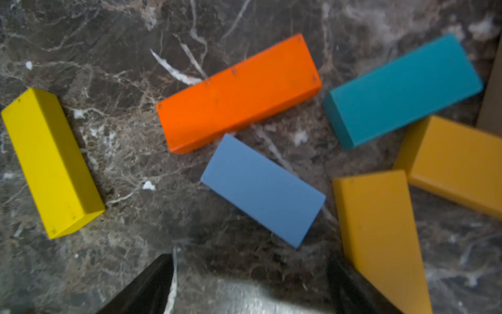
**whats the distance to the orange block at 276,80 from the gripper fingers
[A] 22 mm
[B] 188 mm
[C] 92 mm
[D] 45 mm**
C

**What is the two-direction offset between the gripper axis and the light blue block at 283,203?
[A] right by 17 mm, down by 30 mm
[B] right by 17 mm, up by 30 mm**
B

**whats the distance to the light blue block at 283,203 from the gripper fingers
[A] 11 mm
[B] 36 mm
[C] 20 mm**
B

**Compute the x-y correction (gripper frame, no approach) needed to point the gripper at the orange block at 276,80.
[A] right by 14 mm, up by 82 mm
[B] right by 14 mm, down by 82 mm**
A

